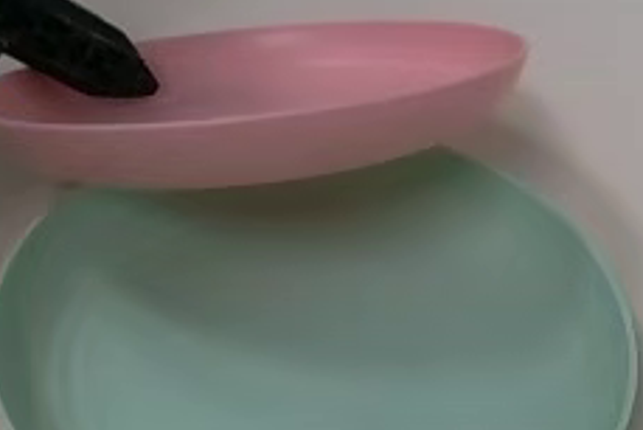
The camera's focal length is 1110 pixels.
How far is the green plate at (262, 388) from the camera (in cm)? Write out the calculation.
Actual span ≈ 17.7 cm
Edges: (10, 416), (633, 348)
Span in pixels = √((633 − 10)² + (416 − 348)²) = 627 px
Distance from the camera = focal length × actual span / span in pixels = 1110 × 17.7 / 627 = 31.3 cm
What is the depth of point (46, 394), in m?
0.325
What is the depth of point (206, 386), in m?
0.326
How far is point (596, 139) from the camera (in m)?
0.413
